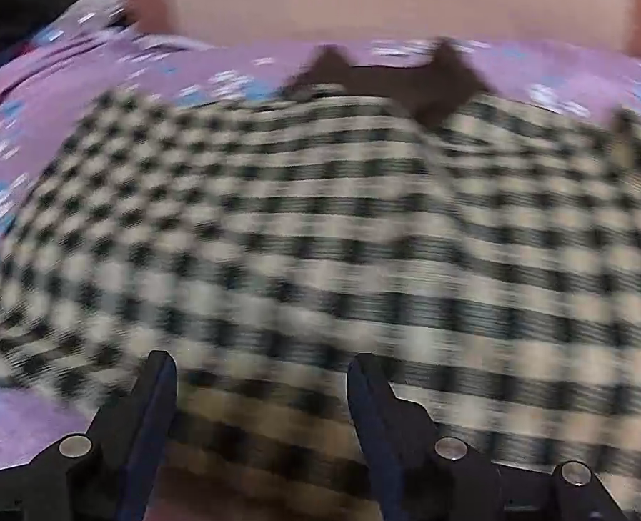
Input: Is the distance from the camera to the spot at [23, 225] greater than the distance to the spot at [211, 390]? Write 1 for yes and 0 for no.
Output: 1
Input: Does the spot at [152, 121] or the spot at [578, 219] sit farther from the camera?
Output: The spot at [152, 121].
Input: How far is the spot at [23, 225] from the spot at [136, 476]? Answer in millimetres.
Output: About 246 millimetres.
Input: Give me the depth of the spot at [532, 497]. Answer in millimetres.
Output: About 68 millimetres.
Input: distance from camera to the spot at [136, 476]? Answer in millimetres.
Output: About 72 millimetres.
